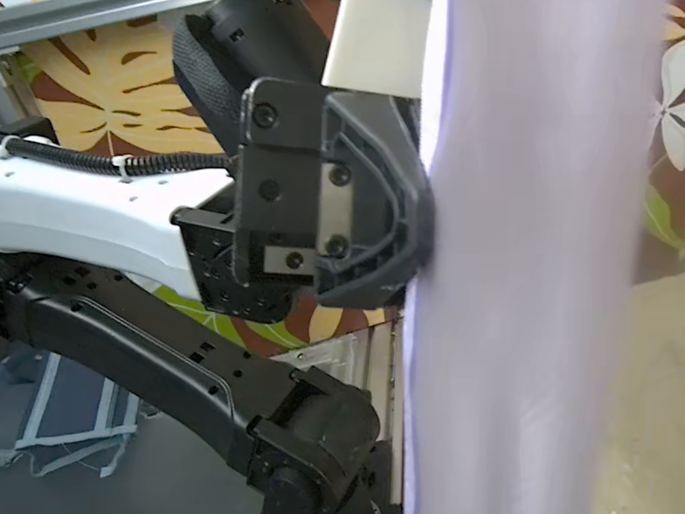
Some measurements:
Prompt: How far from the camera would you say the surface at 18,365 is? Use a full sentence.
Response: The surface at 18,365 is at a depth of 37.2 inches.

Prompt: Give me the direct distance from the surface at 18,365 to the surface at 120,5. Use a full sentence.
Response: The real-world distance between the surface at 18,365 and the surface at 120,5 is approximately 21.2 inches.

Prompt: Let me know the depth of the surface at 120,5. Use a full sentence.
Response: From the viewpoint of this photo, the surface at 120,5 is 23.7 inches away.

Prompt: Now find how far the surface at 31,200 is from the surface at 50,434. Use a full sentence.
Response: The segment joining the surface at 50,434 and the surface at 31,200 has a length of 16.3 inches.

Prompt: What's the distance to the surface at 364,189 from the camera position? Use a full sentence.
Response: The distance from the camera to the surface at 364,189 is 7.4 inches.

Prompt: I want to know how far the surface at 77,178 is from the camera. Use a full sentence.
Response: The range from the camera to the surface at 77,178 is 15.1 inches.

